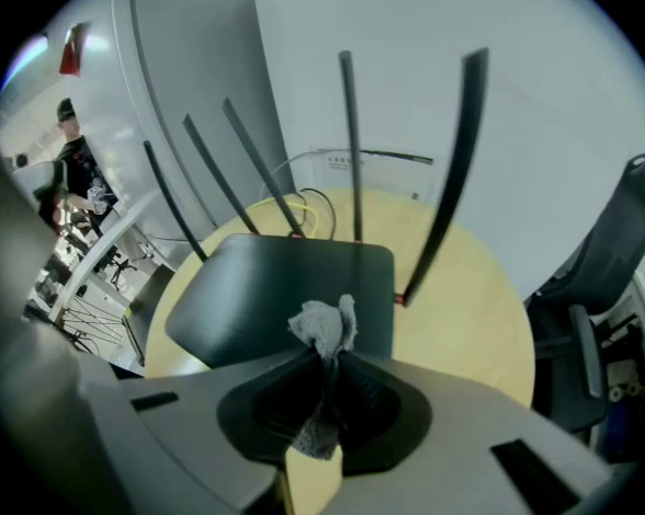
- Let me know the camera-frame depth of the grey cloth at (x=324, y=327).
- 96 mm
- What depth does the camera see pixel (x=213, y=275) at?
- 190 mm
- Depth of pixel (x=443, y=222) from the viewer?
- 87 mm
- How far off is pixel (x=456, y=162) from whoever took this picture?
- 63 mm
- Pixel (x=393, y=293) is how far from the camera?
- 142 mm
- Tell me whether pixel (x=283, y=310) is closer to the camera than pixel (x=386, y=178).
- yes
